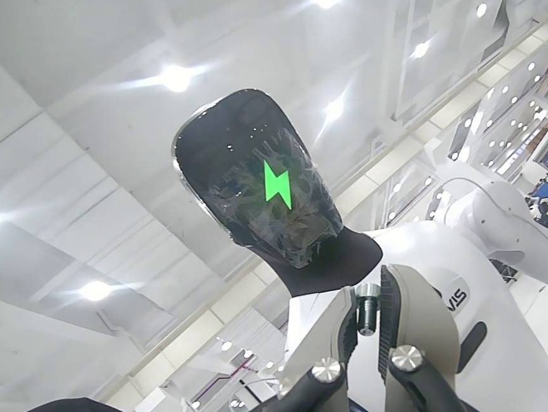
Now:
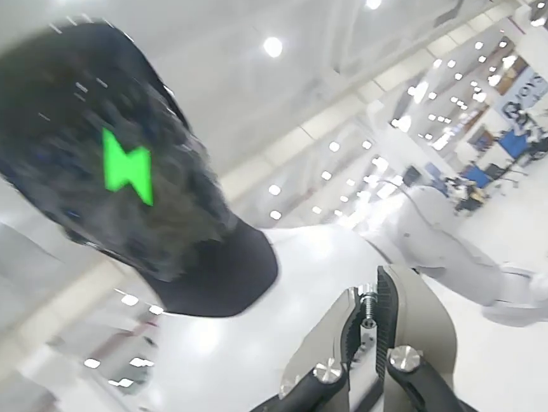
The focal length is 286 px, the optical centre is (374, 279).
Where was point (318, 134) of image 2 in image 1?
[382, 178]
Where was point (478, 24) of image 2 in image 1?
[527, 46]
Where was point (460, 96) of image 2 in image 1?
[519, 118]
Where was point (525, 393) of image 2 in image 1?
out of view
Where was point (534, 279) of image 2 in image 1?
out of view
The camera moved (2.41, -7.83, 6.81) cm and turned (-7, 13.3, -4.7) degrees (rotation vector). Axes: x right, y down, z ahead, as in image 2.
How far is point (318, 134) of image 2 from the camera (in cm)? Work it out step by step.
Same point in image 1: (382, 178)
Lens distortion: small
Without the rotation = (382, 178) rotated by (7, -13.3, 4.7) degrees = (324, 133)
Parallax in x = 324 - 318 = 6 px, too small to triangulate
Depth ≈ 403.5 cm
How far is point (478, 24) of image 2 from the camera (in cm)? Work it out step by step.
Same point in image 1: (527, 46)
Lens distortion: small
Without the rotation = (527, 46) rotated by (7, -13.3, 4.7) degrees = (480, 22)
Parallax in x = 480 - 478 = 2 px, too small to triangulate
Depth ≈ 450.7 cm
